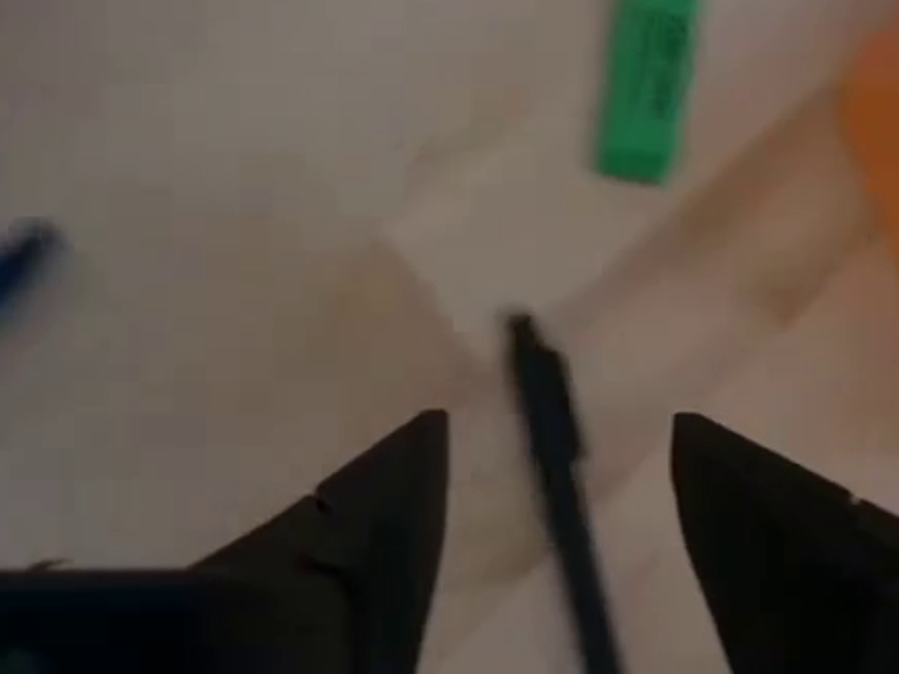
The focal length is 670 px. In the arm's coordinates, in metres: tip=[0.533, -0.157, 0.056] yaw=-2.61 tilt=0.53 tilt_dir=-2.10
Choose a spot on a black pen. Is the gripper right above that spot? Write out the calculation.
Black pen: pixel (537, 363)
Spot straight below the gripper: (442, 389)
Offset right in the image ≈ 0.023 m
Offset up in the image ≈ 0.005 m
Image right, in the arm's axes = (cos(yaw), sin(yaw)) = (cos(-2.61), sin(-2.61)) = (-0.862, -0.507)
Image up, in the arm's axes = (-sin(yaw), cos(yaw)) = (0.507, -0.862)
Move = offset right × image right + offset up × image up = 0.023 × (-0.862, -0.507) + 0.005 × (0.507, -0.862) = (-0.017, -0.016) m
Goal = tip + move = (0.533, -0.157) + (-0.017, -0.016) = (0.516, -0.173) m
Length of the move = √((-0.017)² + (-0.016)²) = 0.023 m
Lined up (within 0.02 m)? 0.023 ≥ 0.02, so no
